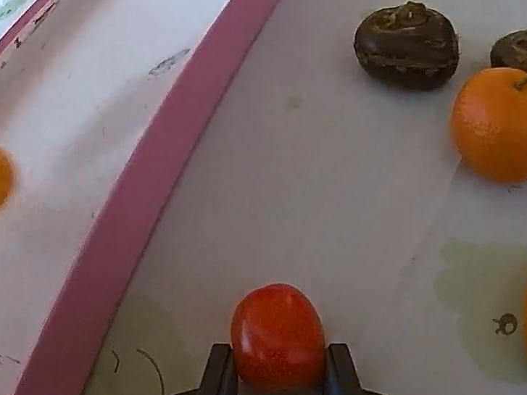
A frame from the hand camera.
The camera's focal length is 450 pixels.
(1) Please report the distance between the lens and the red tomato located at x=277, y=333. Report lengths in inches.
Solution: 4.5
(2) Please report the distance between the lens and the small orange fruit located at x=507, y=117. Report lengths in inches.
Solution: 4.8
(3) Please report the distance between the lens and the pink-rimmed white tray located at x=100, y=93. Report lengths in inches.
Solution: 8.5
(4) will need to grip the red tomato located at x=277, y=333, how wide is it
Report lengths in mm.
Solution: 25
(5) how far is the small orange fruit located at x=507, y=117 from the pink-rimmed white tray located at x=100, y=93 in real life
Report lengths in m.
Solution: 0.195
